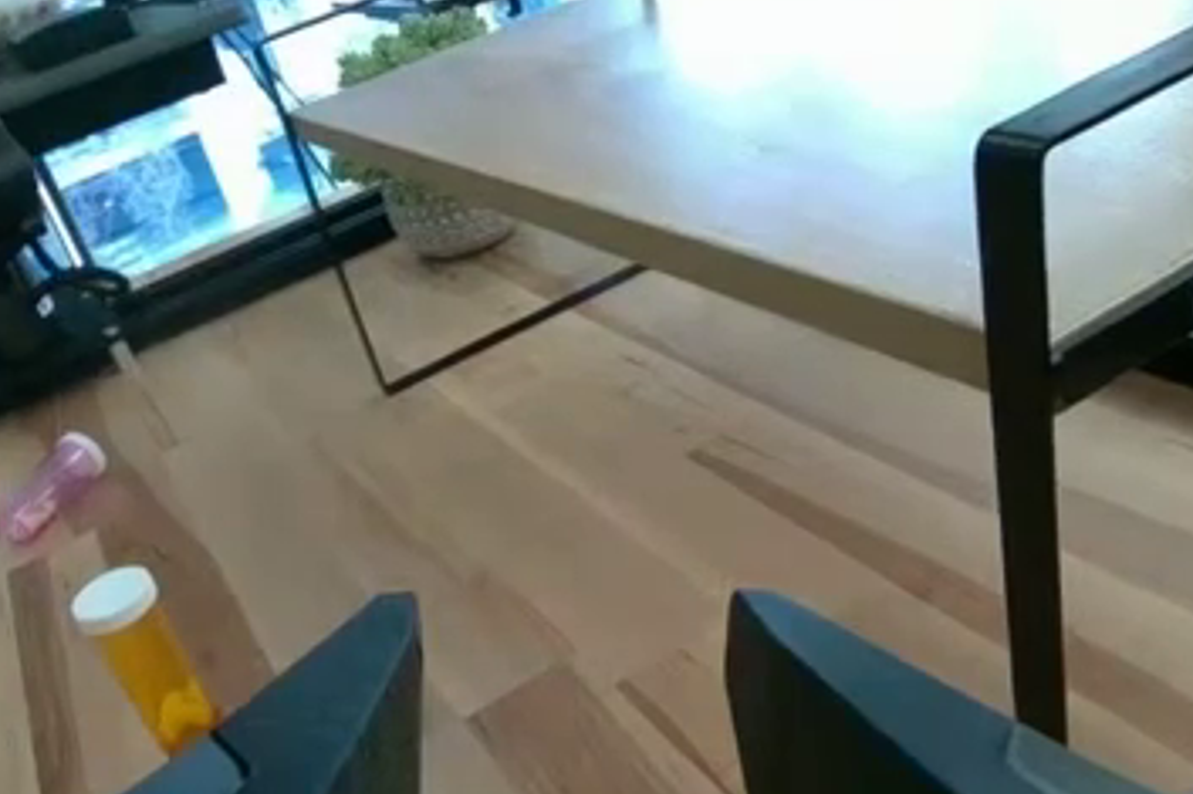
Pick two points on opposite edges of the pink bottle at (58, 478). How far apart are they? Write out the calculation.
Physical span ≈ 6.3 cm
Opposite edges: (3, 533), (94, 443)
Apparent span = √((94 − 3)² + (533 − 443)²) = 128 px
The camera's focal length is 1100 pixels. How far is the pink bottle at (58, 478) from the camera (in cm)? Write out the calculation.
Distance from the camera = focal length × physical span / apparent span = 1100 × 6.3 / 128 = 54.1 cm
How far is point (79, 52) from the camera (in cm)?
106.4
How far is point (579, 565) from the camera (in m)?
0.39
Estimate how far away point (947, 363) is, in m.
0.18
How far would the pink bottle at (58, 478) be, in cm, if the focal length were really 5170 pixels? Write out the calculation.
Distance from the camera = focal length × physical span / apparent span = 5170 × 6.3 / 128 = 254.5 cm
